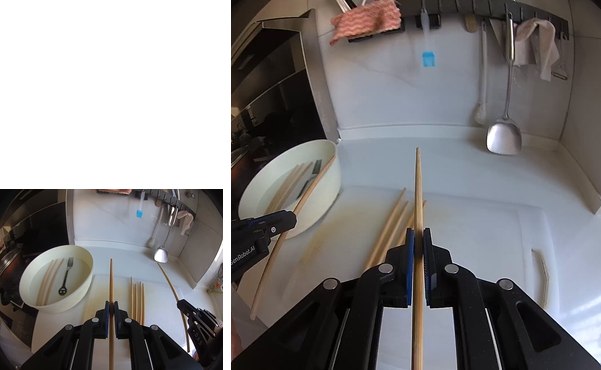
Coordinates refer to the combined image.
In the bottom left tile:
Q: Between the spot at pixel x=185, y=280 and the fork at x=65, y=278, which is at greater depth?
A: the spot at pixel x=185, y=280
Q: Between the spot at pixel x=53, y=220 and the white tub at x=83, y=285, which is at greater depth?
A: the spot at pixel x=53, y=220
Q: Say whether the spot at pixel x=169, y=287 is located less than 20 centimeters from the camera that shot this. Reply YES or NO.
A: NO
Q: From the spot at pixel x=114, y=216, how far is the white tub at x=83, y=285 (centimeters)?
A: 39 centimeters
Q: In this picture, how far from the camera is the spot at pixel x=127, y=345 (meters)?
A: 0.16 meters
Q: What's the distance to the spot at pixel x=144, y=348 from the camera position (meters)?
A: 0.04 meters
